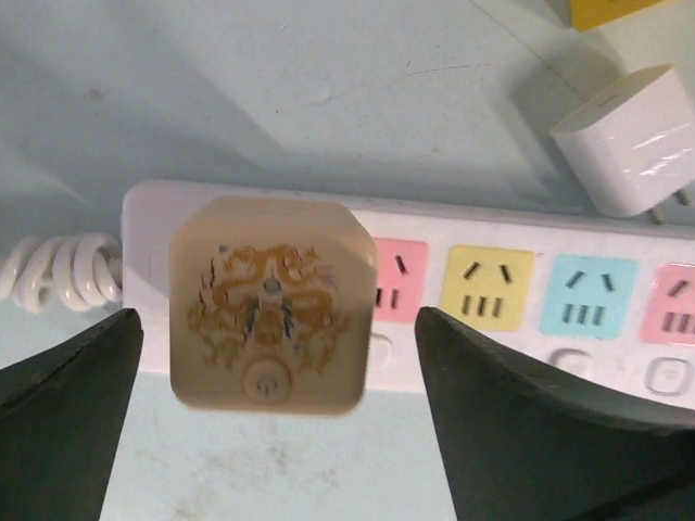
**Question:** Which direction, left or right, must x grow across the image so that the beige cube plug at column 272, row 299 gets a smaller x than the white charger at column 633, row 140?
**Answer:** right

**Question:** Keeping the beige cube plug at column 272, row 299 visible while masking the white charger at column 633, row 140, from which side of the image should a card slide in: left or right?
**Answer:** right

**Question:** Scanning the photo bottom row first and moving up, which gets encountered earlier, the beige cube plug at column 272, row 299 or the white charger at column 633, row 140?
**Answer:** the beige cube plug

